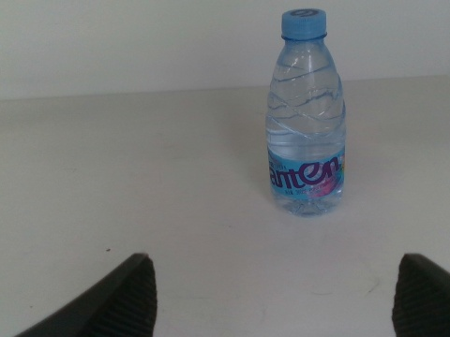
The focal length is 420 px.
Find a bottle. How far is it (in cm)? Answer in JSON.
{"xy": [307, 106], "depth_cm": 30.8}
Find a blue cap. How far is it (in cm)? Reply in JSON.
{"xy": [303, 21], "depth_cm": 28.2}
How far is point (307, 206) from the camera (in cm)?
36.1
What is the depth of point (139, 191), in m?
0.425
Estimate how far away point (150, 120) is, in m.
0.560
